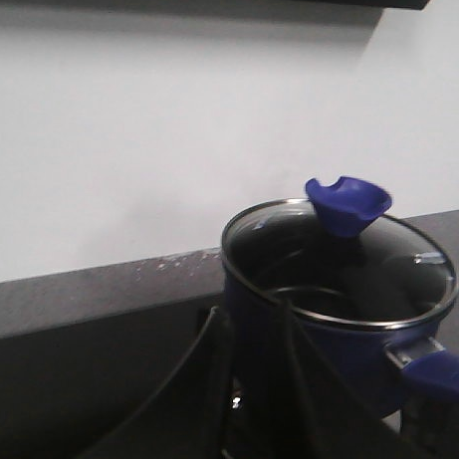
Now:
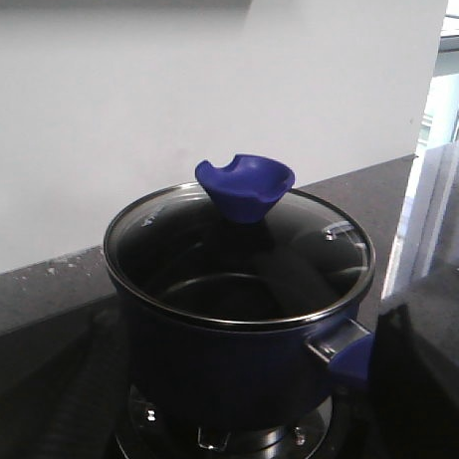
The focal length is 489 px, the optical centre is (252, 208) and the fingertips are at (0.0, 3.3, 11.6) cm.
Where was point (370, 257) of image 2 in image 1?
[455, 285]
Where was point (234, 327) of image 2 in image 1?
[324, 322]
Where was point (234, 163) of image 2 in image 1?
[339, 183]
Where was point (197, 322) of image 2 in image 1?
[294, 313]
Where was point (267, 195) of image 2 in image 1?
[366, 213]
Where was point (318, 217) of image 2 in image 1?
[409, 244]
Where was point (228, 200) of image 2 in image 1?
[331, 214]
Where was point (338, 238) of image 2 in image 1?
[426, 264]
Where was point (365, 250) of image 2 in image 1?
[452, 280]
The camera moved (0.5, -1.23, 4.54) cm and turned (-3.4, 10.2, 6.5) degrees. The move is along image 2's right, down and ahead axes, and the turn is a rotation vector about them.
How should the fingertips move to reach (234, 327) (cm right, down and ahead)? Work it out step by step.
Match in image 1: (324, 322)
Lens distortion: small
Without the rotation = (324, 322) rotated by (3.4, -10.2, -6.5) degrees = (247, 287)
Parallax in y = 287 - 327 = -40 px
Pixels from centre = 287 - 208 = 79 px
Depth = (focal length * move down - pixels from centre * move ahead) / parallax = (489 * (-1.23) - 79 * 4.54) / (-40) = (-601.47 - 358.66) / (-40) = -960.13 / (-40) = 24.0 cm
Right of the camera = (x - centre x) * depth / focal length = (234 - 252) * 24.0 / 489 = -0.9 cm
Down from the camera = (y - centre y) * depth / focal length = (327 - 208) * 24.0 / 489 = 5.8 cm
Offset = (right, down, depth) - fingertips = (-0.9, 5.8, 24.0) - (0.0, 3.3, 11.6) = (-0.9, 2.5, 12.4) cm
Between the fingers? no
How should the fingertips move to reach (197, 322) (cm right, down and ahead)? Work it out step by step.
Match in image 1: (294, 313)
Lens distortion: small
Without the rotation = (294, 313) rotated by (3.4, -10.2, -6.5) degrees = (217, 282)
Parallax in y = 282 - 322 = -40 px
Pixels from centre = 282 - 208 = 74 px
Depth = (focal length * move down - pixels from centre * move ahead) / parallax = (489 * (-1.23) - 74 * 4.54) / (-40) = (-601.47 - 335.96) / (-40) = -937.43 / (-40) = 23.4 cm
Right of the camera = (x - centre x) * depth / focal length = (197 - 252) * 23.4 / 489 = -2.6 cm
Down from the camera = (y - centre y) * depth / focal length = (322 - 208) * 23.4 / 489 = 5.5 cm
Offset = (right, down, depth) - fingertips = (-2.6, 5.5, 23.4) - (0.0, 3.3, 11.6) = (-2.6, 2.2, 11.8) cm
Between the fingers? no
